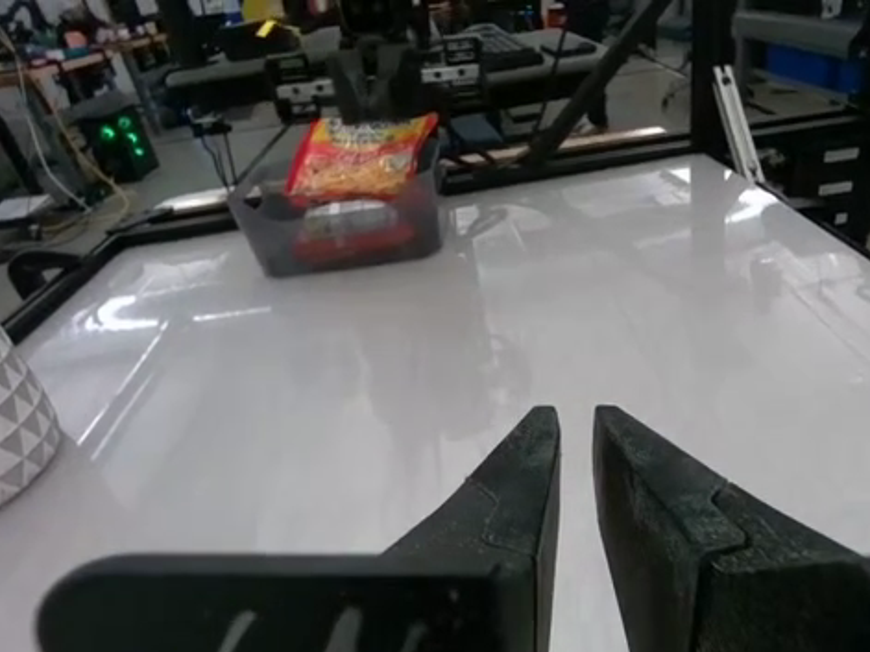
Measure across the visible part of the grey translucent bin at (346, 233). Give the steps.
Real span ~ 18.7 cm
Edge pixels: (238, 225), (436, 198)
Apparent span = sqrt((436 - 238)**2 + (225 - 198)**2) = 200 px
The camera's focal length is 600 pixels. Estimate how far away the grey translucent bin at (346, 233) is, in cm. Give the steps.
Depth = focal length * real span / apparent span = 600 * 18.7 / 200 = 56.1 cm
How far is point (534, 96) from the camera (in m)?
1.083
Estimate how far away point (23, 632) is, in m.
0.274
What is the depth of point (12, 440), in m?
0.346
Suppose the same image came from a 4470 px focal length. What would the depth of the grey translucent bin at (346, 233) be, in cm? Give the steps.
Depth = focal length * real span / apparent span = 4470 * 18.7 / 200 = 417.9 cm
